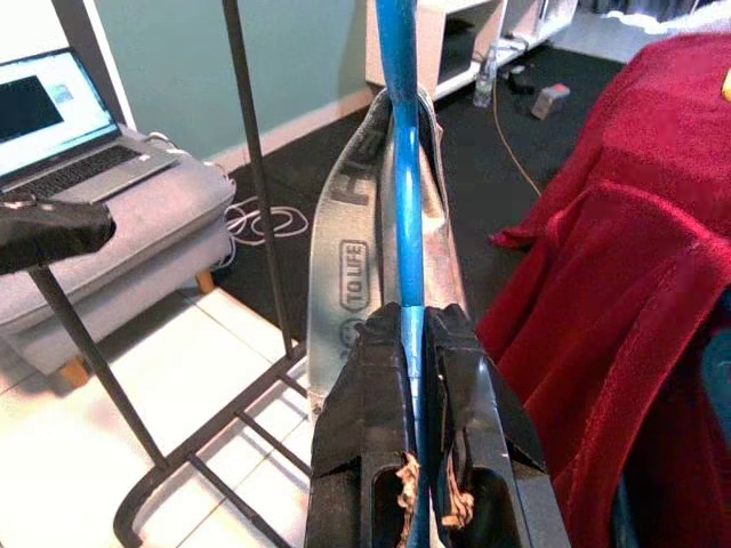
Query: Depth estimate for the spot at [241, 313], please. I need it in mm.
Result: 1167
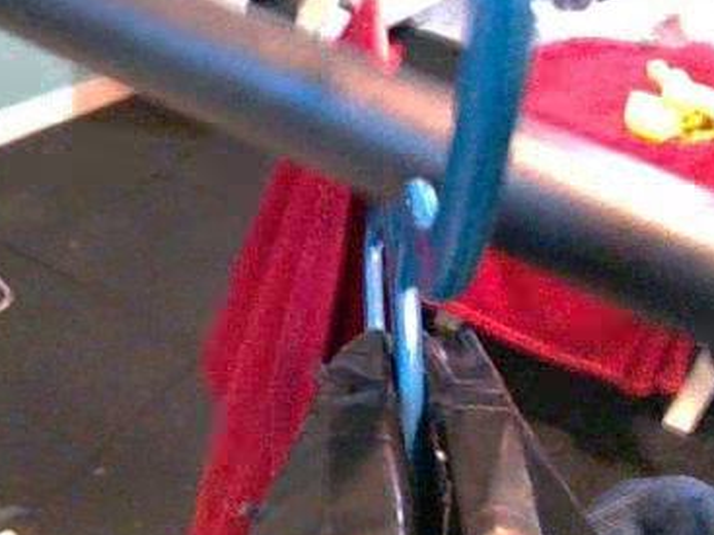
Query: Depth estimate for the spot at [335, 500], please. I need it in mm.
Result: 68
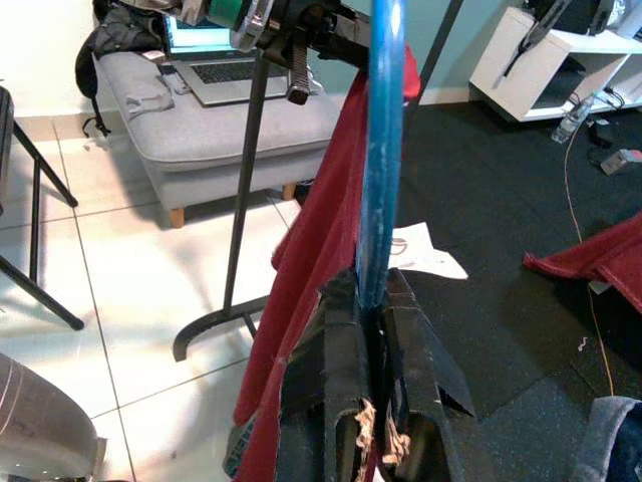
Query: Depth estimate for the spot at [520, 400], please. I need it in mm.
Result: 1004
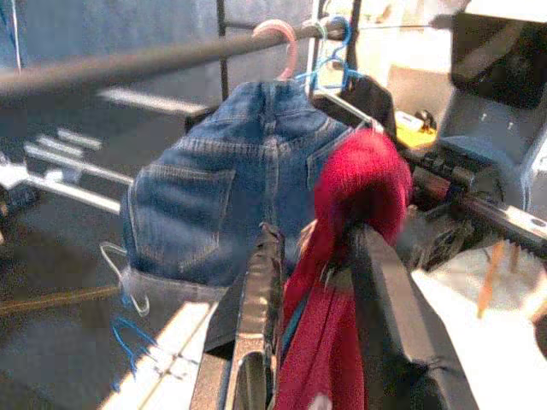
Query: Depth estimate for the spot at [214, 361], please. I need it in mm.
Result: 66
